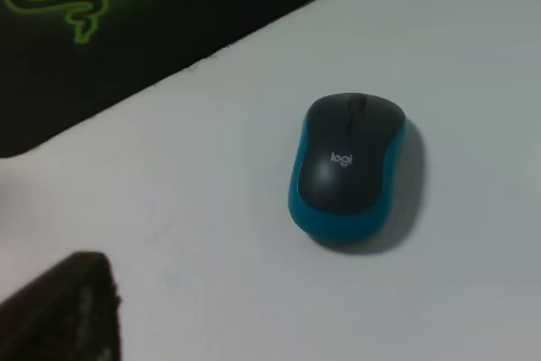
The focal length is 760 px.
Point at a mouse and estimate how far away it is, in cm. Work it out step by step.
Location: (352, 130)
Opposite edges: (296, 158), (393, 177)
Size in pixels = sqrt((393 - 296)^2 + (177 - 158)^2) = 99 px
True size ≈ 5.2 cm
Distance = focal length * true size / size in pixels = 760 * 5.2 / 99 = 39.9 cm
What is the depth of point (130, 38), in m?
0.496
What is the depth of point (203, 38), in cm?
49.7
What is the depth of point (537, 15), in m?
0.513
